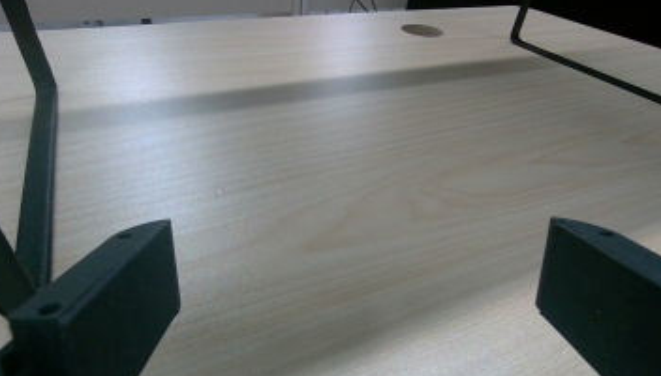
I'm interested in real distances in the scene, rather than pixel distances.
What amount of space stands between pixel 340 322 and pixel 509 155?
0.20 m

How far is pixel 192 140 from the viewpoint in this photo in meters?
0.28

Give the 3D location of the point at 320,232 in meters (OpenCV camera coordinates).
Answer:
(-0.005, 0.023, 0.214)

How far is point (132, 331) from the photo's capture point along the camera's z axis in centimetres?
7.0

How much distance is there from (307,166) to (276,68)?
0.18 m

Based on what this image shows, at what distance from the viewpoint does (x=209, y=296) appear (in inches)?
6.83

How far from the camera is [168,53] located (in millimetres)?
413

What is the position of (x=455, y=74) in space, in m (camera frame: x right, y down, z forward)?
(0.131, -0.119, 0.433)

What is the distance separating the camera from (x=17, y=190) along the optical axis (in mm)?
226

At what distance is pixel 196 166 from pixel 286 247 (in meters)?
0.09

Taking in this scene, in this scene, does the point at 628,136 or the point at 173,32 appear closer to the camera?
the point at 628,136

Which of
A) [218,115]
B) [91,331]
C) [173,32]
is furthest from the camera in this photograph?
[173,32]

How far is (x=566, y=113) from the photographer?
1.226ft

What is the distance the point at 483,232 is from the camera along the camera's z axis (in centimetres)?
22.5

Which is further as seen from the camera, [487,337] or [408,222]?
[408,222]

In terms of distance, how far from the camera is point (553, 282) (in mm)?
94

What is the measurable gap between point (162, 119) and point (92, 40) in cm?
20.3

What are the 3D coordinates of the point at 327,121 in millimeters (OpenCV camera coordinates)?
(-2, -51, 319)

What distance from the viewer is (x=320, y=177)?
0.838 ft

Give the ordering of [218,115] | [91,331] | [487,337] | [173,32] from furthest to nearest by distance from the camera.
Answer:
[173,32]
[218,115]
[487,337]
[91,331]

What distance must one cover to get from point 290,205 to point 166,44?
1.000 ft

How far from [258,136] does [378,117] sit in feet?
0.33

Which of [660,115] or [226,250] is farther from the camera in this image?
[660,115]
